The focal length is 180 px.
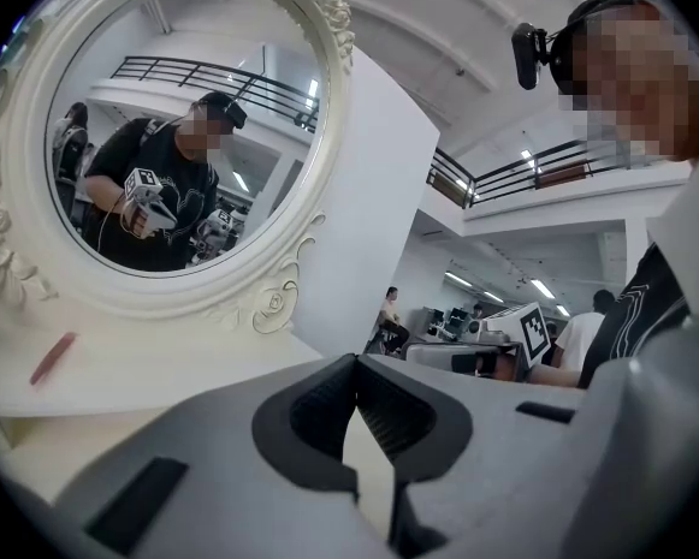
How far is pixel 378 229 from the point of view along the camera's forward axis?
0.722 meters

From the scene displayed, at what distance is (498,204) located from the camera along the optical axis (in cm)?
203.3

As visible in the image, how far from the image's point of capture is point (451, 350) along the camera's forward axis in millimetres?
166

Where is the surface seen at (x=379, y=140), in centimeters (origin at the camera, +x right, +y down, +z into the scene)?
(13.0, -60.5, 65.7)

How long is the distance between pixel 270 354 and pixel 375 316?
0.525m

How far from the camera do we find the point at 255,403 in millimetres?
54

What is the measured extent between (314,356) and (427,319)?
361.6cm

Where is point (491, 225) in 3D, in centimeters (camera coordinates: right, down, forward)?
(206.0, -76.3, 216.2)

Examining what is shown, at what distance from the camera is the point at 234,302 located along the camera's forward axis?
303 mm

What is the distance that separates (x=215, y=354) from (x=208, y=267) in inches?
5.91

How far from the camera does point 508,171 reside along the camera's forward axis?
7.567 feet

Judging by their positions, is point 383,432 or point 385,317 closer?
point 383,432

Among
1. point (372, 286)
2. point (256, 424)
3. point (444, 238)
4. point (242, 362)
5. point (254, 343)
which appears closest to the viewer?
point (256, 424)

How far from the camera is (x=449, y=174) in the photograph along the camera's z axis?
2.759 m

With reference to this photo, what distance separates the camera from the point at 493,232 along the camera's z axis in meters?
2.126

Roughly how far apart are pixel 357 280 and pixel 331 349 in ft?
0.990

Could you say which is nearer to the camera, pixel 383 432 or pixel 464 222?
pixel 383 432
